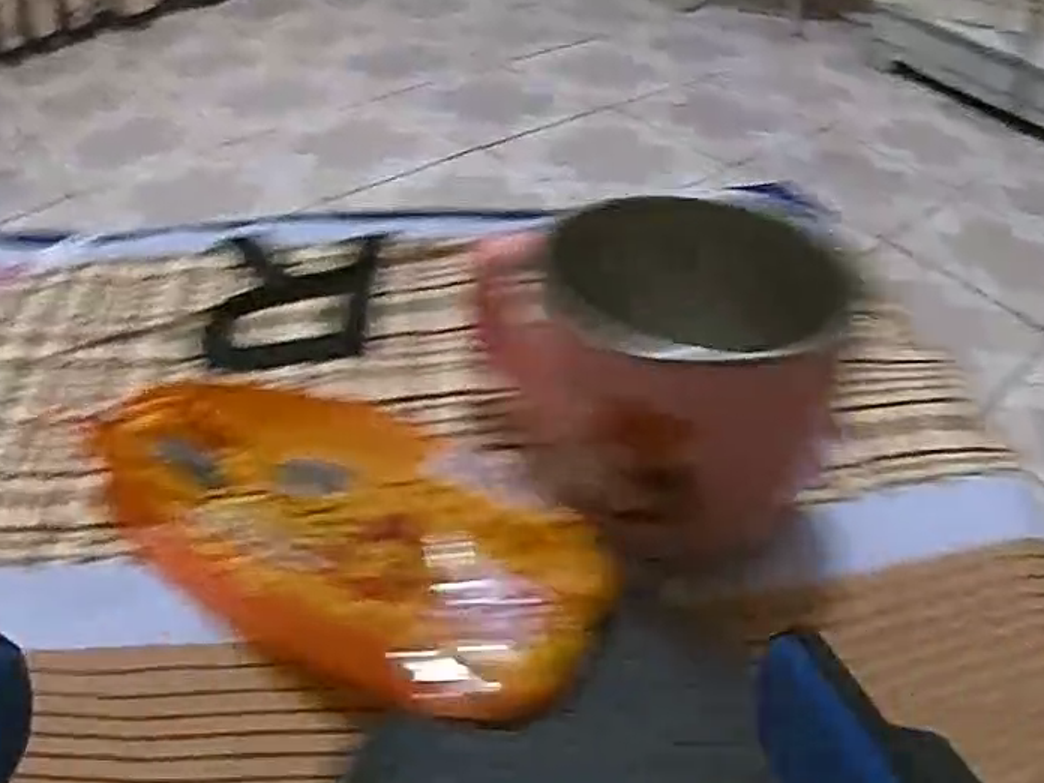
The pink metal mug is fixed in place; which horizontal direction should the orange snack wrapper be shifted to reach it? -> right
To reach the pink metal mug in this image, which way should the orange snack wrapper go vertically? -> up
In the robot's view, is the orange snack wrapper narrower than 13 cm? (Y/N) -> Y
